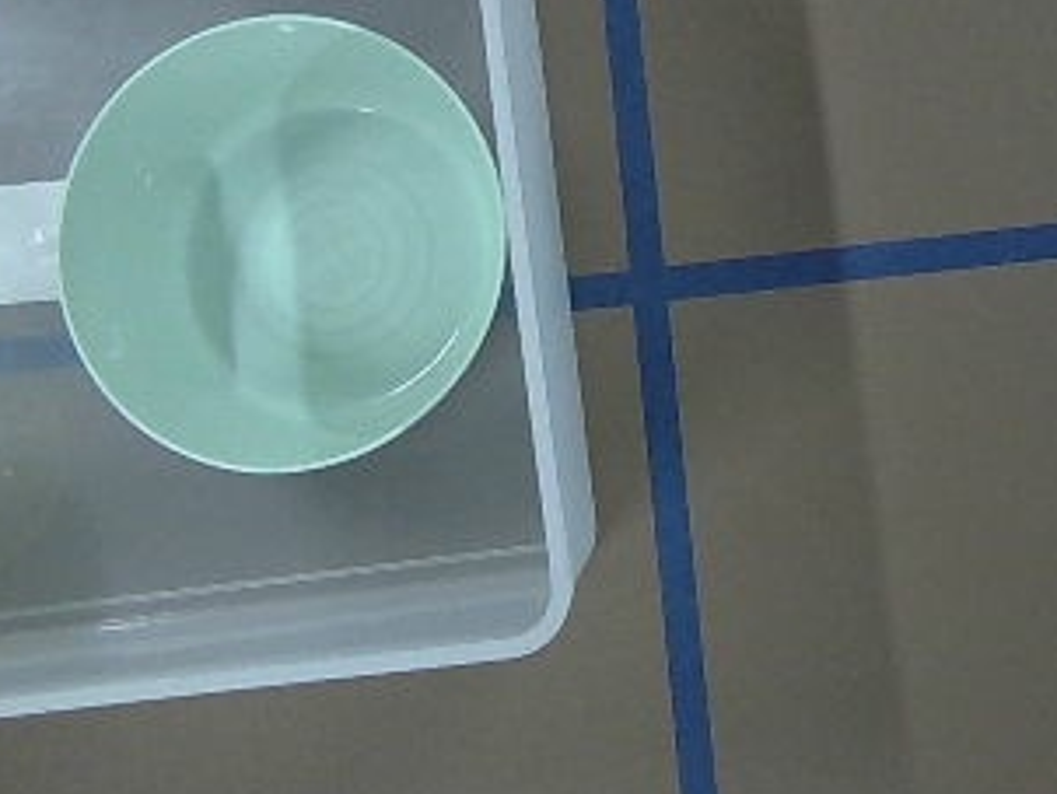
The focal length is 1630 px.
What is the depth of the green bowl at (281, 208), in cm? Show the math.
True span: about 12.2 cm
Edge pixels: (281, 15), (281, 470)
Span in the image = 470 - 15 = 455 px
Distance from the camera = focal length * true span / span in the image = 1630 * 12.2 / 455 = 43.7 cm
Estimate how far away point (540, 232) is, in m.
0.41
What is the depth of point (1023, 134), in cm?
46.2
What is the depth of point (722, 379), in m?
0.46
